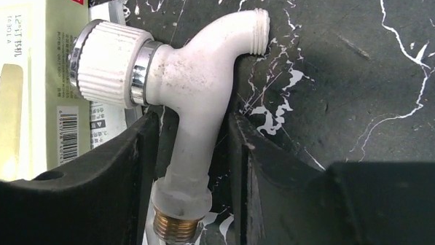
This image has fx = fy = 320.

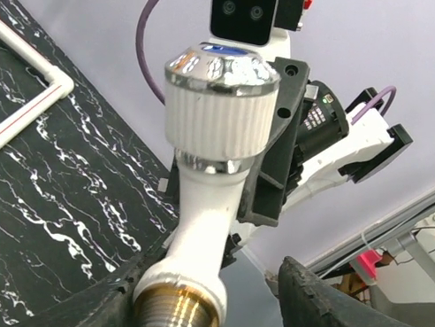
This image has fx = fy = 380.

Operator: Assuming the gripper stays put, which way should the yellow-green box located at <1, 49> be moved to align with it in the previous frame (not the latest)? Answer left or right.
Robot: right
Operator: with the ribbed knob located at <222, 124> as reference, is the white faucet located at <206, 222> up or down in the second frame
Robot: down
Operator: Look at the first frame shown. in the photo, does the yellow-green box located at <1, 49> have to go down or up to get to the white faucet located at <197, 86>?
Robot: down
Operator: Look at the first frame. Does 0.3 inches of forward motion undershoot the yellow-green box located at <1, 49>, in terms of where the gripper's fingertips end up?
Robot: yes
